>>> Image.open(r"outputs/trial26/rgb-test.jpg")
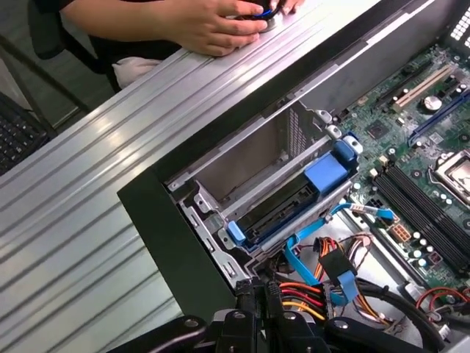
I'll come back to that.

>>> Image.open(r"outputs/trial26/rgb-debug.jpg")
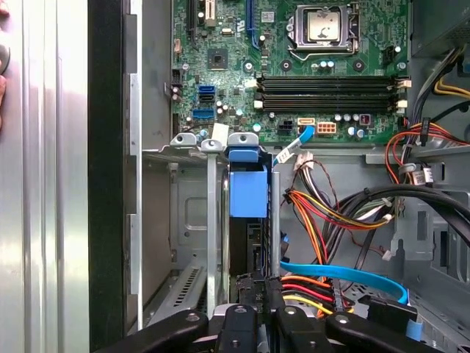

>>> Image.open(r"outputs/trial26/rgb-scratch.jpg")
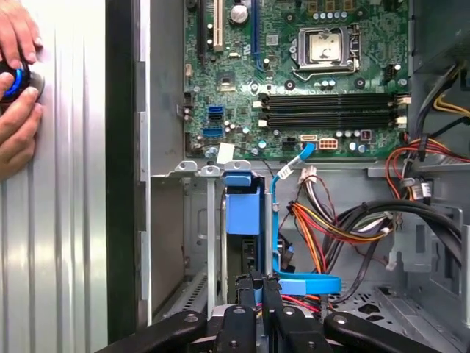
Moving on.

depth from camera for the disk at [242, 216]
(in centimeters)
19.0 cm.
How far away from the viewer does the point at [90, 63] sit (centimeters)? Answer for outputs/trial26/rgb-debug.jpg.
15.3 cm.
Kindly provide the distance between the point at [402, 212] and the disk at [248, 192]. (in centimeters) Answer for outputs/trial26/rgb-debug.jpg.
17.4 cm.
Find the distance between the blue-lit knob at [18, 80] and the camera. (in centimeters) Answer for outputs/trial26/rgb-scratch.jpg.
35.1 cm.
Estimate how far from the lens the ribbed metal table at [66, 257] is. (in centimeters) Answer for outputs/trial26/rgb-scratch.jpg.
37.6 cm.
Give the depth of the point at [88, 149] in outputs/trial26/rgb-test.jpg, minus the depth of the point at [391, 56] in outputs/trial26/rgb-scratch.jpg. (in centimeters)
15.3 cm.
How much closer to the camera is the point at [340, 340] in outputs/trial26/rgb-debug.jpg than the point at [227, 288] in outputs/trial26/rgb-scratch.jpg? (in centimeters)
9.8 cm.
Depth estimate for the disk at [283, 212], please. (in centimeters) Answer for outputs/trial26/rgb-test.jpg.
22.6 cm.
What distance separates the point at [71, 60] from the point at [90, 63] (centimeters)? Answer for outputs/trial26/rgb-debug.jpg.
22.3 cm.
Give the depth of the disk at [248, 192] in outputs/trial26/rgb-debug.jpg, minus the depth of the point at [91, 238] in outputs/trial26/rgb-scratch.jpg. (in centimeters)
-20.5 cm.
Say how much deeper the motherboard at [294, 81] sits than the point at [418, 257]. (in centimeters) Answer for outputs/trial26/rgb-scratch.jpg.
5.3 cm.
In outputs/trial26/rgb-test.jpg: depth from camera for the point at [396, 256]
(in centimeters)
32.9 cm.
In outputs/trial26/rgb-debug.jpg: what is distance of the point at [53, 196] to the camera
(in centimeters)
33.4 cm.
